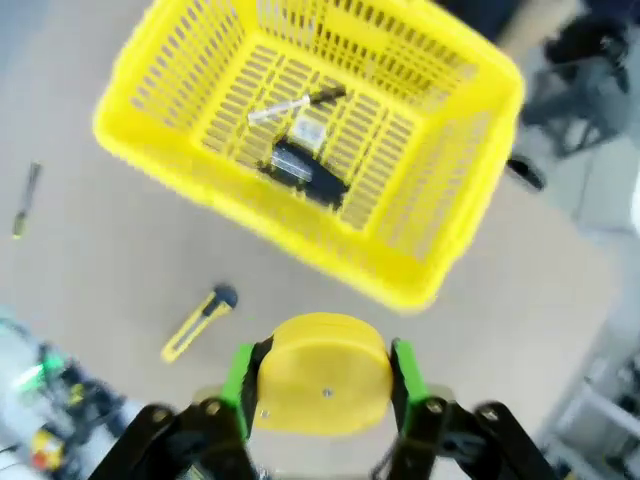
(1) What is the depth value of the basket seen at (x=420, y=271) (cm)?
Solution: About 31.9 cm from the camera.
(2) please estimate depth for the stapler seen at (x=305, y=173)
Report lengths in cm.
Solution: About 45.4 cm.
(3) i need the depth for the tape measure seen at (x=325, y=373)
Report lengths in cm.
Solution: Roughly 12.4 cm.
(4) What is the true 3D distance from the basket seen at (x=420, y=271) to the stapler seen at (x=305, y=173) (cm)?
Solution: It comes to 21.0 cm.
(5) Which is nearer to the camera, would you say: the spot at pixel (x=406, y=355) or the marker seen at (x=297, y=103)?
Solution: The spot at pixel (x=406, y=355) is in front.
